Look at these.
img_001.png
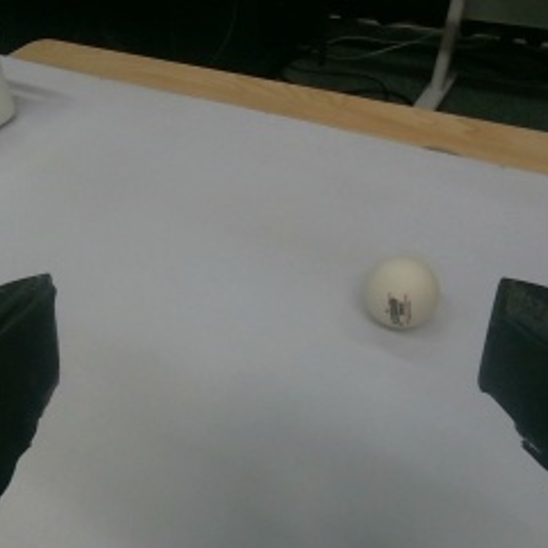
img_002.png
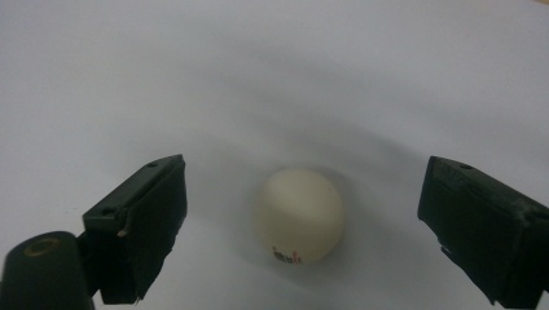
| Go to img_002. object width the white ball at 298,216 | 3.7 cm |
